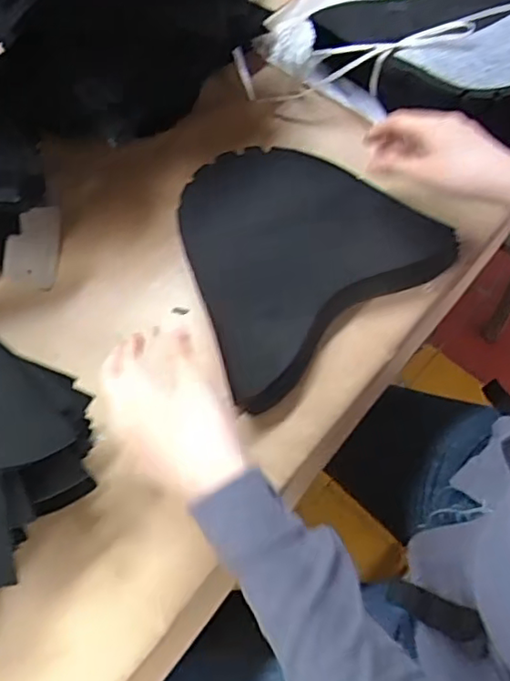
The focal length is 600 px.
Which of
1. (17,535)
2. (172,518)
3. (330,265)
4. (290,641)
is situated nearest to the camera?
(290,641)

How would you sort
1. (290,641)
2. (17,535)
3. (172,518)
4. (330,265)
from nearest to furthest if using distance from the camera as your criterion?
(290,641) < (17,535) < (172,518) < (330,265)

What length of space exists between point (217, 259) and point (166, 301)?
0.066 metres

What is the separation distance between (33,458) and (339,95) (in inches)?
19.95

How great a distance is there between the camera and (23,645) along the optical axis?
1.608 ft

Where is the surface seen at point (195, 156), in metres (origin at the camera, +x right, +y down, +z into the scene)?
(-0.068, -0.211, 0.672)

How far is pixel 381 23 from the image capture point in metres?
0.642

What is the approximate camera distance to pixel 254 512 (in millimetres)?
384

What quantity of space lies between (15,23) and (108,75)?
0.304 ft

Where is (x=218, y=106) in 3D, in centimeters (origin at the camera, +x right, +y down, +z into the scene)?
(-4.3, -27.2, 67.8)

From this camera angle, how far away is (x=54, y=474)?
461 millimetres

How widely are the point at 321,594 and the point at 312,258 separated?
1.015 ft

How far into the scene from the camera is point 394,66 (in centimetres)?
61.6

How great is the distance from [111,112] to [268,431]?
1.056 feet

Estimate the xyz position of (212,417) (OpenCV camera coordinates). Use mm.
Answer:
(-29, 52, 417)

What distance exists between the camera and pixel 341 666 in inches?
14.60

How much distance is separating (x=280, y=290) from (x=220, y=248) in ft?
0.242

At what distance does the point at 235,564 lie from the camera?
1.260 ft

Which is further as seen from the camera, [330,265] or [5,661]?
[330,265]

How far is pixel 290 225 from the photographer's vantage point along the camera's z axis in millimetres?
593

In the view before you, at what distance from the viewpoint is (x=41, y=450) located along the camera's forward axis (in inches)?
17.45

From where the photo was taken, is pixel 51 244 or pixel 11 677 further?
pixel 51 244

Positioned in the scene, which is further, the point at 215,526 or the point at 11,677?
the point at 11,677
